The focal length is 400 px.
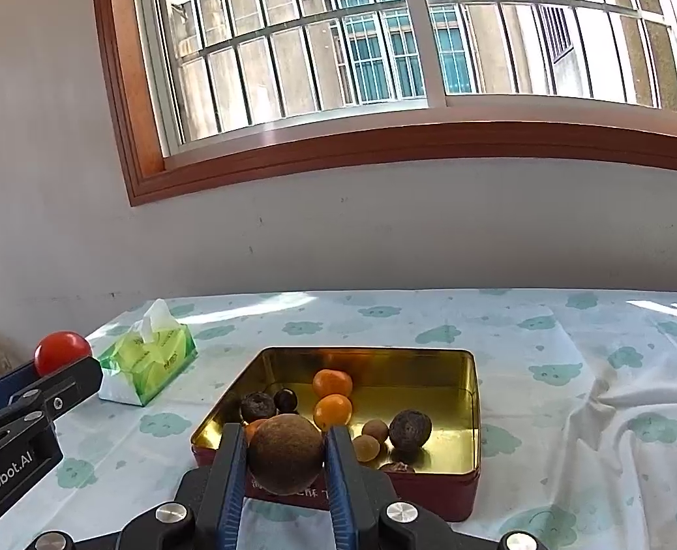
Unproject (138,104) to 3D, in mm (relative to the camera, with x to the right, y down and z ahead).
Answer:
(-497, -467, 889)

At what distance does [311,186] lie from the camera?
2.664 feet

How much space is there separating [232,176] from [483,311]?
0.584 meters

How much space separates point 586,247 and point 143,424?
80.1cm

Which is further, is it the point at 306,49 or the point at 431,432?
the point at 306,49

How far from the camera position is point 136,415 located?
1.379 feet

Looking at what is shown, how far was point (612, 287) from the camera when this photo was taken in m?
0.679

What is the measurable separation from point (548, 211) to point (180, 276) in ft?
2.835

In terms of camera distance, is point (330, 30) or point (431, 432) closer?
point (431, 432)

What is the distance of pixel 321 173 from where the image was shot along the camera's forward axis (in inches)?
31.32

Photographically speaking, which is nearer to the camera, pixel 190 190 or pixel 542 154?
pixel 542 154

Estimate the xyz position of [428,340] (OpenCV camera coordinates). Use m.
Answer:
(0.121, 0.084, 0.525)

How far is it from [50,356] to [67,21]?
4.014 ft

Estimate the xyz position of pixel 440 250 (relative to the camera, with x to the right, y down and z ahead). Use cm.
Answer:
(20.1, -5.1, 77.4)

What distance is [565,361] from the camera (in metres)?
0.426

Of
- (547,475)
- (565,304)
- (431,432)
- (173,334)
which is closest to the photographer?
(547,475)

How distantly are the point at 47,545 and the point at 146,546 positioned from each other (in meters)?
0.022

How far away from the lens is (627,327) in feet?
1.566

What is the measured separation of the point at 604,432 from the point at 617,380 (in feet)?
0.341

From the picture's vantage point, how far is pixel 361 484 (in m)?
0.084

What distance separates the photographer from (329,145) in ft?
2.501

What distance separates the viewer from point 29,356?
139.4 centimetres

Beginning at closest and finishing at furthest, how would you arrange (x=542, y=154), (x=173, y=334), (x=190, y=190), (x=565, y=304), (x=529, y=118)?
(x=173, y=334), (x=565, y=304), (x=542, y=154), (x=529, y=118), (x=190, y=190)
